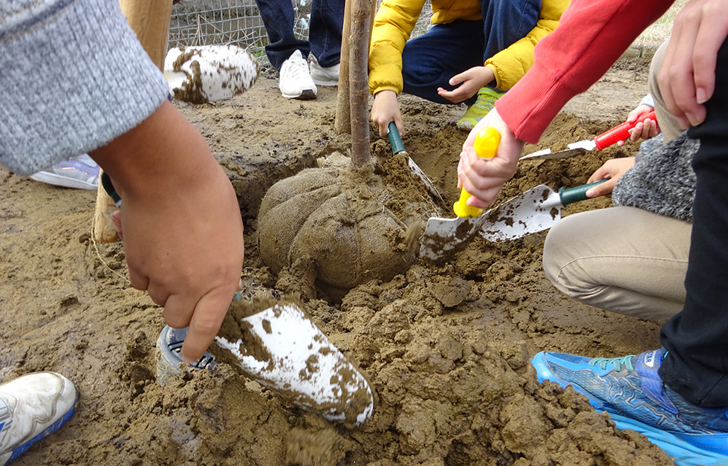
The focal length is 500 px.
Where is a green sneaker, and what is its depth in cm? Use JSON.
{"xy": [479, 108], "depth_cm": 112.2}
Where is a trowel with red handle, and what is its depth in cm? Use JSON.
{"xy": [592, 143], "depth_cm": 81.8}
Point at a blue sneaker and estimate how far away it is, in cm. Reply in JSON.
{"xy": [71, 173], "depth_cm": 92.7}
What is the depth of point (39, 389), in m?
0.567
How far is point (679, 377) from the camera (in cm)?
51.1
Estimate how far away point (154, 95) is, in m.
0.325
